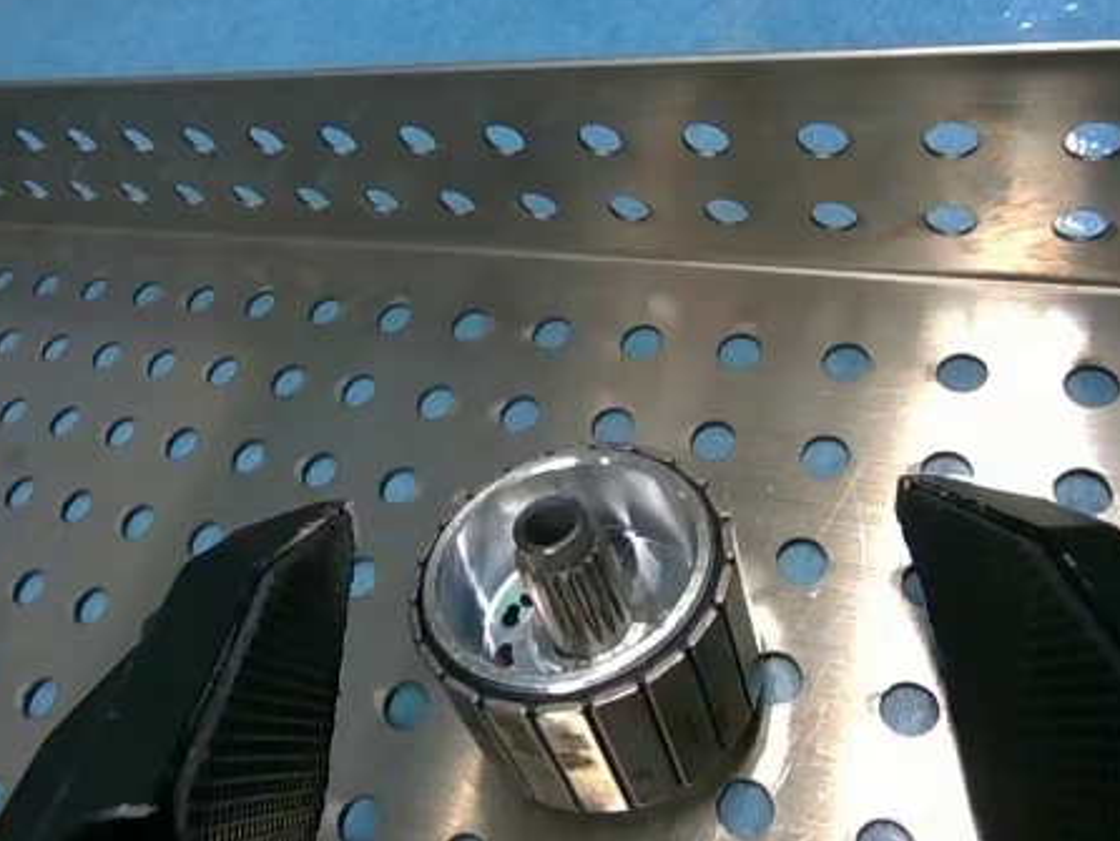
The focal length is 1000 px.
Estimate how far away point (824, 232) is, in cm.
14.9
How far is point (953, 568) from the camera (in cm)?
9.3
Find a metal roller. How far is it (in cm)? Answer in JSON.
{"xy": [581, 626], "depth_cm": 10.0}
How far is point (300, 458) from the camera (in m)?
0.168
